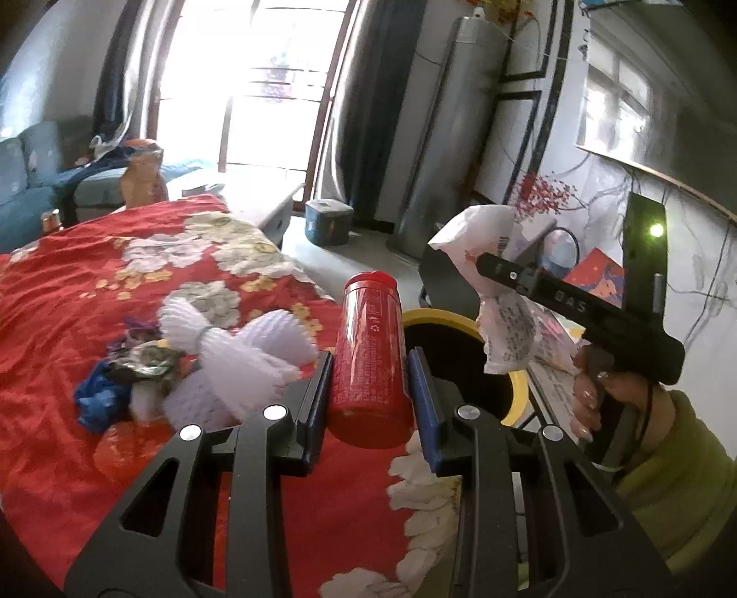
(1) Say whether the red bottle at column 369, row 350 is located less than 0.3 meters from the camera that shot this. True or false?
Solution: True
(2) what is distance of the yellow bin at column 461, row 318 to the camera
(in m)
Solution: Roughly 0.54 meters
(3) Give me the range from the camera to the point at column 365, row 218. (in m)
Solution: Roughly 2.13 meters
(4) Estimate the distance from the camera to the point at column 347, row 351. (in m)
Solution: Roughly 0.11 meters
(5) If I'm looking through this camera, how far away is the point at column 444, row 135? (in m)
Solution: Roughly 1.51 meters
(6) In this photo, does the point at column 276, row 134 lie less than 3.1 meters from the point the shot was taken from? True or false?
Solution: True
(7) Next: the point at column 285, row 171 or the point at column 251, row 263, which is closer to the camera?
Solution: The point at column 251, row 263
